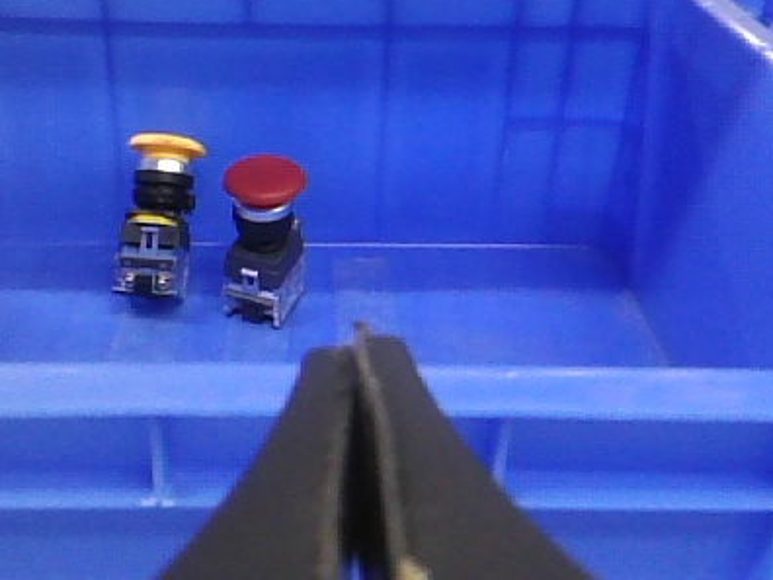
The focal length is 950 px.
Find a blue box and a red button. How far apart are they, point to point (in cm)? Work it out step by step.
Blue box: at (670, 280), depth ≈ 45.6 cm
Red button: at (262, 182), depth ≈ 45.0 cm
Difference across the image ≈ 19.9 cm
Depth difference = 45.6 - 45.0 = 0.6 cm
Distance = √(difference across the image² + depth difference²) = √(19.9² + 0.6²) = 19.9 cm
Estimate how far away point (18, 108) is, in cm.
48.6
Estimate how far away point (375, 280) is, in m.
0.504
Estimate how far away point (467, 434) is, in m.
0.187
